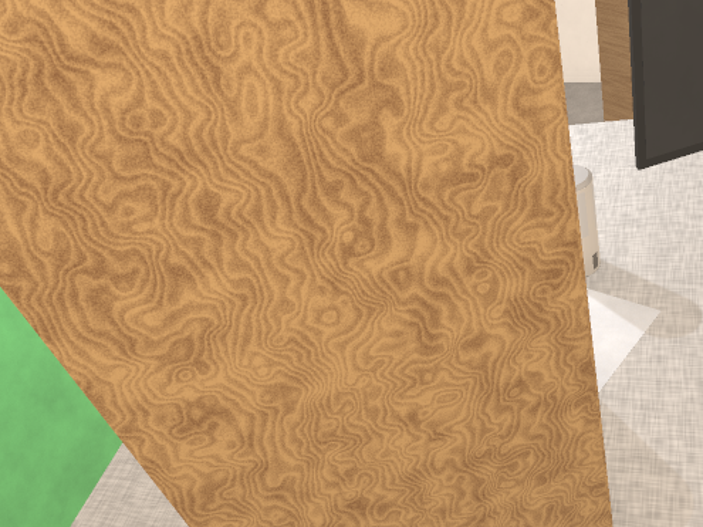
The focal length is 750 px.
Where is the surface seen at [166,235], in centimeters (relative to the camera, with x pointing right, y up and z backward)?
(-8.7, 1.3, -35.4)

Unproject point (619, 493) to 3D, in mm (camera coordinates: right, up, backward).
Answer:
(246, -211, -665)

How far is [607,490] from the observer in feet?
1.910

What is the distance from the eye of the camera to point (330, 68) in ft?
1.103

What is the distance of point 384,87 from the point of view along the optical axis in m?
0.348

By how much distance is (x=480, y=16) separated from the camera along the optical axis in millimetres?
344

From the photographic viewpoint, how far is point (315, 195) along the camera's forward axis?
1.202 ft

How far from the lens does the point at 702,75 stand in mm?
764

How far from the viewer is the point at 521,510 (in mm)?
558

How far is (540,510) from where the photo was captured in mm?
565

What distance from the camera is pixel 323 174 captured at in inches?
14.24
